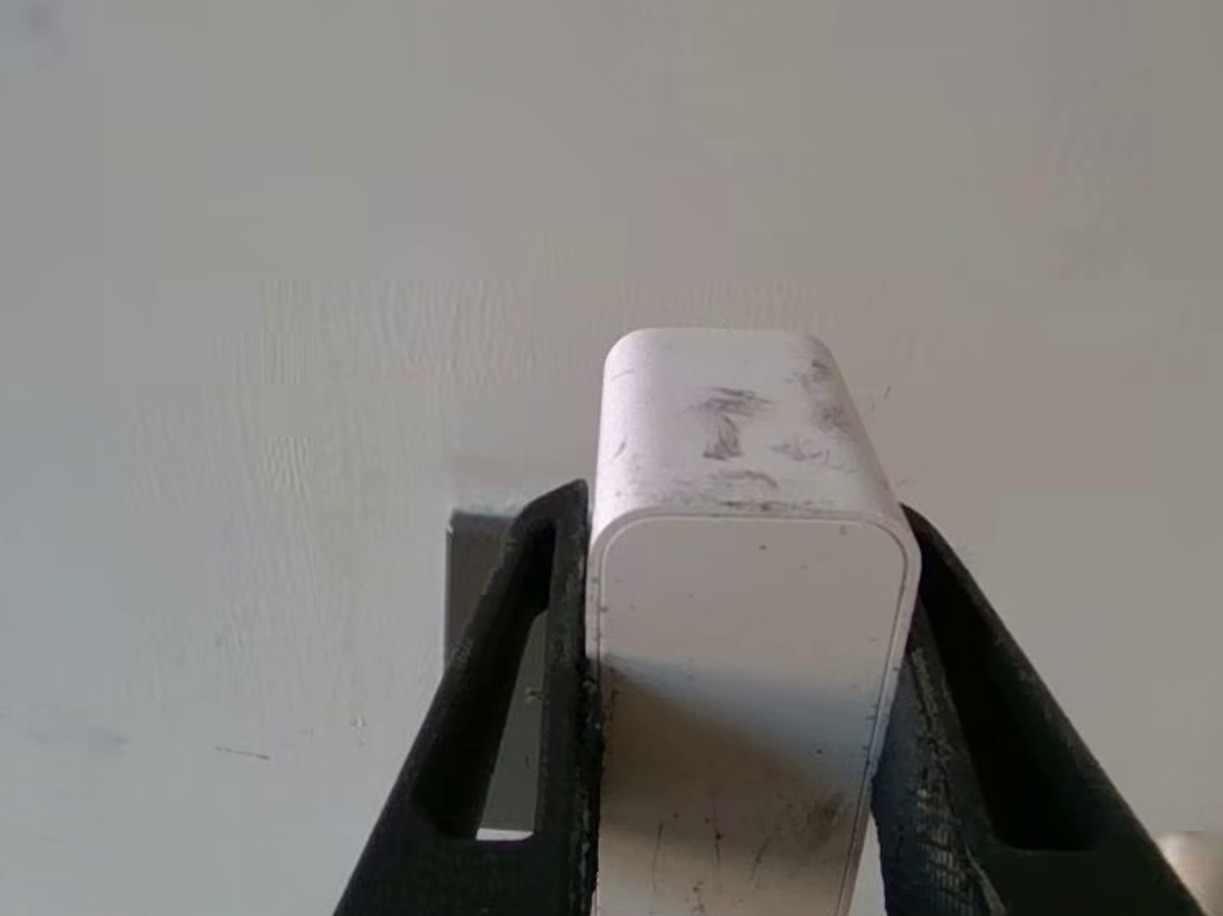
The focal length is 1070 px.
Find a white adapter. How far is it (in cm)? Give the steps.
Position in the image: (754, 549)
Opposite edges: (588, 632), (902, 649)
Span in the image = √((902 − 588)² + (649 − 632)²) = 314 px
True span ≈ 2.8 cm
Depth = focal length × true span / span in the image = 1070 × 2.8 / 314 = 9.5 cm
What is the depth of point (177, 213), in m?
0.20
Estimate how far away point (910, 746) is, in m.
0.09
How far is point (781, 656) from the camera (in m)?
0.10
